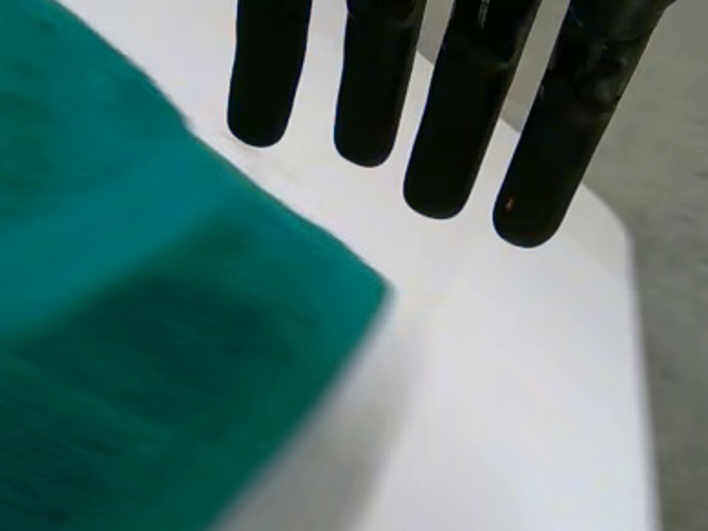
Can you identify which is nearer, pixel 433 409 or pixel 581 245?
pixel 433 409

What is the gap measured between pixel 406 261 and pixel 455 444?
0.11 m

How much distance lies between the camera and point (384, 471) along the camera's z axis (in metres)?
0.24

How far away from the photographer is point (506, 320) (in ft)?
1.25

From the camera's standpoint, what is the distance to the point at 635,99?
642 millimetres

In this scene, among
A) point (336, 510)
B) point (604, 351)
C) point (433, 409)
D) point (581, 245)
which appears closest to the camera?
point (336, 510)

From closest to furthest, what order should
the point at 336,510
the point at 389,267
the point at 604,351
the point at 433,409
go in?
the point at 336,510
the point at 433,409
the point at 389,267
the point at 604,351

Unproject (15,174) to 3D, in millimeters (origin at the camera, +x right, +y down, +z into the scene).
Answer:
(-108, -29, 220)

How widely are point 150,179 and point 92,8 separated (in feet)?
0.41

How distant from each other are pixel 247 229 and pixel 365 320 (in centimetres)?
6.0

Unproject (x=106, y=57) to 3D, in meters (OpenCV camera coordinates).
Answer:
(-0.103, -0.086, 0.294)

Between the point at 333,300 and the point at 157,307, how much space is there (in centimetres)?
8.3

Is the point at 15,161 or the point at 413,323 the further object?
the point at 413,323

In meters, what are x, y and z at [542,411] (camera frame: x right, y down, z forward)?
(0.085, 0.067, 0.334)

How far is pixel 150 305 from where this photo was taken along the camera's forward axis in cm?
21.7

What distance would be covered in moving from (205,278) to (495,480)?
133 mm

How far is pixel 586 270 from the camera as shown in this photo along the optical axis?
522 millimetres

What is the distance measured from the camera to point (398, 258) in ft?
1.14

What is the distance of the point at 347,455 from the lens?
0.23 meters

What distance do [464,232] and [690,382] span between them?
1.370ft

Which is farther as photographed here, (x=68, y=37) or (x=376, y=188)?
(x=376, y=188)

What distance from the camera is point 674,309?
703 millimetres

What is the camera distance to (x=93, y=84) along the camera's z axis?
0.907 ft
